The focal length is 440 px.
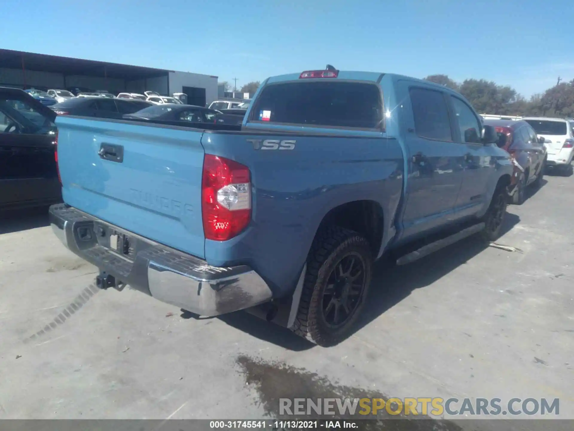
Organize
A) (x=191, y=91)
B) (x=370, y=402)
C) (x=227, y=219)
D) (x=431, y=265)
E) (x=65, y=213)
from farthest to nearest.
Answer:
1. (x=191, y=91)
2. (x=431, y=265)
3. (x=65, y=213)
4. (x=370, y=402)
5. (x=227, y=219)

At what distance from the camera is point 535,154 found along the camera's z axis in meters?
9.30

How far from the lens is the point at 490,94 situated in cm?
3922

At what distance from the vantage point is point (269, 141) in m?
2.45

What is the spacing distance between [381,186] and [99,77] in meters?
55.9

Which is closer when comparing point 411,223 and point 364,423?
point 364,423

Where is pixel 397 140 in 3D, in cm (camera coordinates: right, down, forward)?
(90, -61, 356)

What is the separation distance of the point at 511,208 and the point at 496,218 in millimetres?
3014

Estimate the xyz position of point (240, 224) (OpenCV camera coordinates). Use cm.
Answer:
(-25, 5, 236)

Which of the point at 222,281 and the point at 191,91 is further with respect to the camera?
the point at 191,91

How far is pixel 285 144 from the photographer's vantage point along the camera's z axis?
2535mm

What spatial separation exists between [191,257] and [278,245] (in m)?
0.51

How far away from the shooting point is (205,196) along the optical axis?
2.33 m

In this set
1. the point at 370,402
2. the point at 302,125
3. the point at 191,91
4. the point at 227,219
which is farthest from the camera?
the point at 191,91

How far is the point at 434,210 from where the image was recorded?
4.25m

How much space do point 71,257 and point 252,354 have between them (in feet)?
8.58

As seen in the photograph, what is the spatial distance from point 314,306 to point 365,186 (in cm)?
92

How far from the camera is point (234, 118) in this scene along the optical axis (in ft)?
38.6

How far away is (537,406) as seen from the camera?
2.79m

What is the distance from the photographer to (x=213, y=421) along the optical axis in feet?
8.18

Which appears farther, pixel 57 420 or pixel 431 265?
pixel 431 265

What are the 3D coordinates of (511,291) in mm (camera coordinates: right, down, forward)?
(2368, 795, 4590)

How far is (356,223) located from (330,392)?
1311mm
